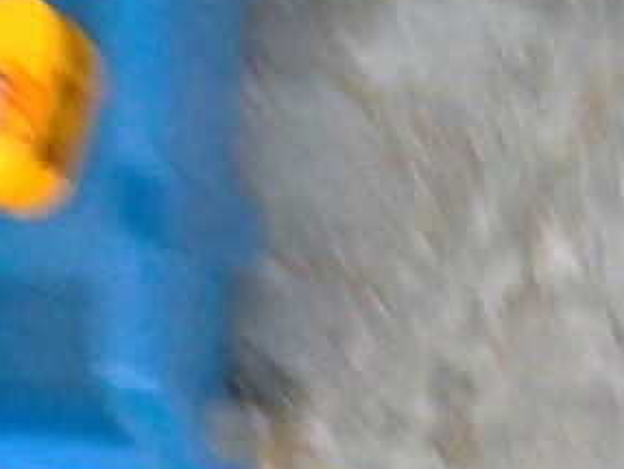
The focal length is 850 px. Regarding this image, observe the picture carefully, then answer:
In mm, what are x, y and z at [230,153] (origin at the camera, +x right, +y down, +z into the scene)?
(-24, -24, 247)

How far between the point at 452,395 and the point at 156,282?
0.125 metres

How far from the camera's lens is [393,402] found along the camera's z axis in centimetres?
24.7

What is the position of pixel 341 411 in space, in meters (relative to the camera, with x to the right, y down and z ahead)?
(0.008, 0.051, 0.248)

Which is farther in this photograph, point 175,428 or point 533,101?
point 533,101

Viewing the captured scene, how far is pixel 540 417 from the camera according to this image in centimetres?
24.2

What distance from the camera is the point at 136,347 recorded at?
0.471ft

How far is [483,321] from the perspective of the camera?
24.5cm

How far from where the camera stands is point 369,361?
9.77 inches

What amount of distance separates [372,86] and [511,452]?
110 mm

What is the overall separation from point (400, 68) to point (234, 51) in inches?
1.93

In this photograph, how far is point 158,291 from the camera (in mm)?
146

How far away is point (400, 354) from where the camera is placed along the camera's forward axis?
247mm

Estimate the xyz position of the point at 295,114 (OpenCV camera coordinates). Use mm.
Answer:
(-5, -36, 255)

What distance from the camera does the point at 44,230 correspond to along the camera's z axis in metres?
0.259

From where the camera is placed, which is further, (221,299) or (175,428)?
(221,299)

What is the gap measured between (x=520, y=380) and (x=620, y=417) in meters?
0.027

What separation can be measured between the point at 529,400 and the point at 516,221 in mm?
49

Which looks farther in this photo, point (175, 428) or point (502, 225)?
point (502, 225)

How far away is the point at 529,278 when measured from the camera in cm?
24.4

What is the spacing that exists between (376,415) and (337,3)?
0.121 metres
